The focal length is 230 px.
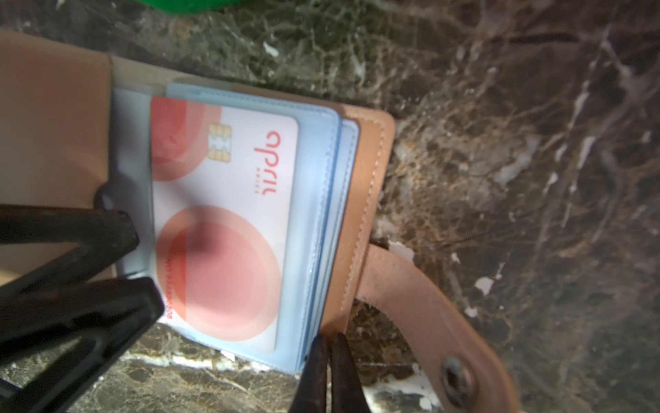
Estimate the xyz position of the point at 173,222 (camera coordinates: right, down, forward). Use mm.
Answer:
(-56, 3, 84)

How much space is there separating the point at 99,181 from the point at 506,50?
0.457 ft

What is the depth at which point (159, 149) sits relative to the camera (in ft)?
0.26

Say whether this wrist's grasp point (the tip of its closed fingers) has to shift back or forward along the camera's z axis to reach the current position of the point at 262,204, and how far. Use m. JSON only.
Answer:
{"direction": "back", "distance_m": 0.019}

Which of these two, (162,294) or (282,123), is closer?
(282,123)

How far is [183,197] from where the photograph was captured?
0.266 feet

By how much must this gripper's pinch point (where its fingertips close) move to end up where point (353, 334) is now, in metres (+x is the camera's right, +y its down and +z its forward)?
(0.010, -0.004, -0.001)

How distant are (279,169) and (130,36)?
81mm

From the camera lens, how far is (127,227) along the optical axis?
0.08 metres

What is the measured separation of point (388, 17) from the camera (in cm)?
7.1

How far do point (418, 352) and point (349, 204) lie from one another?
0.178 ft

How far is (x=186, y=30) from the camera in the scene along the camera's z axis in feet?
0.28

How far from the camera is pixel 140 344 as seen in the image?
12.2 centimetres

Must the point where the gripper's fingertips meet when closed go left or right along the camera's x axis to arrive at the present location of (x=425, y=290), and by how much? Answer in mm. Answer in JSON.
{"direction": "right", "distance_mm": 33}

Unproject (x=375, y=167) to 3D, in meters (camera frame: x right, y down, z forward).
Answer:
(0.016, -0.014, 0.075)

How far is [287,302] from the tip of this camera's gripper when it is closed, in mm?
28

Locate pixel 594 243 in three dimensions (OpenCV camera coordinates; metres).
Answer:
(0.083, 0.009, 0.071)

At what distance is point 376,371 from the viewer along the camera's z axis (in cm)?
9.6

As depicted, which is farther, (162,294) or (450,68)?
(162,294)

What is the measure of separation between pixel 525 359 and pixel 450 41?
103mm

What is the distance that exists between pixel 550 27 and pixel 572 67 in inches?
0.47

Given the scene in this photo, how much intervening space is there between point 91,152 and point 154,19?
5.1 cm

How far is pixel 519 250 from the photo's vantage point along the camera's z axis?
7.6 centimetres

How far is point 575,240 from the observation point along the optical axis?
72 millimetres
